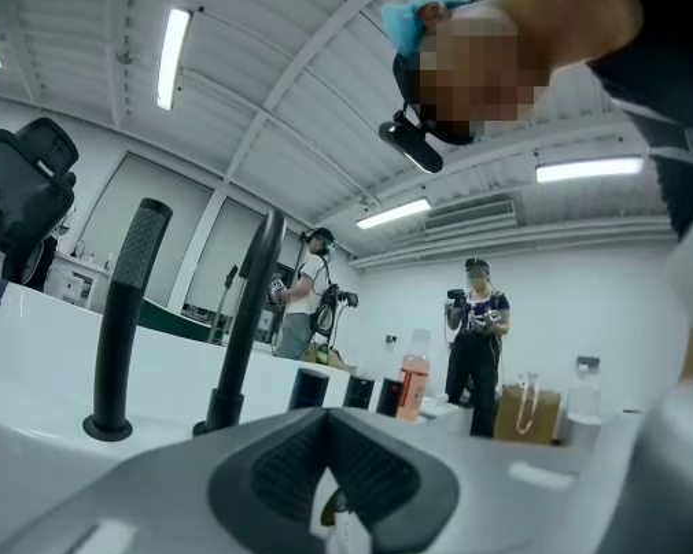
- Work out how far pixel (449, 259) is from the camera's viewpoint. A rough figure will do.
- around 332 cm
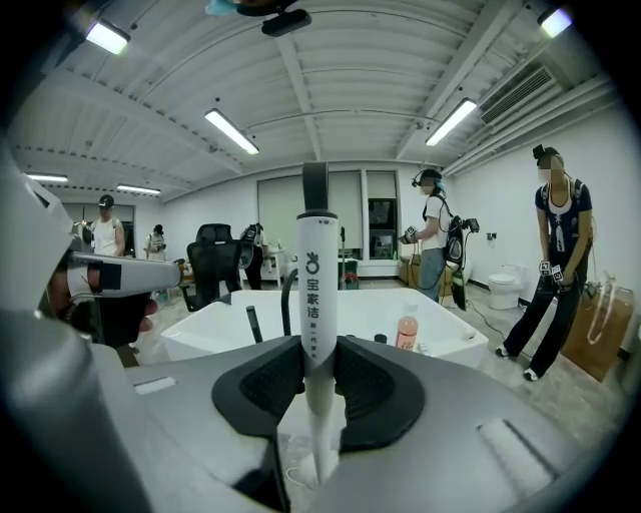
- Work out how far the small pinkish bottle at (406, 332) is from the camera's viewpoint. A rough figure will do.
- around 38 cm
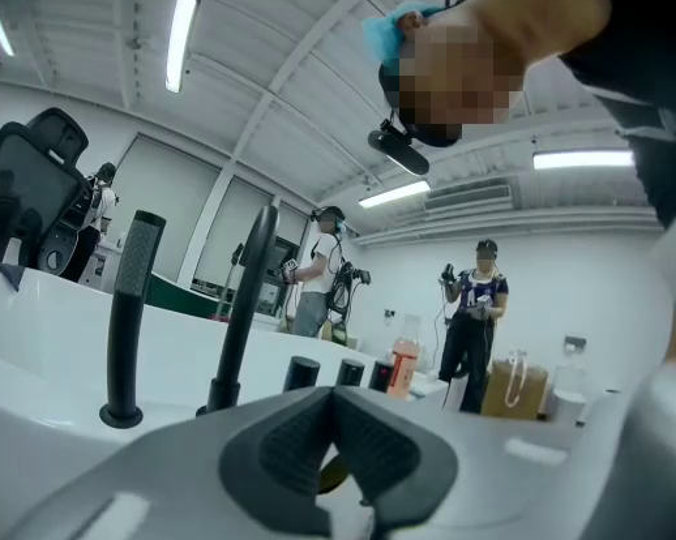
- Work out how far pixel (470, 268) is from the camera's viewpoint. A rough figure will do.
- around 280 cm
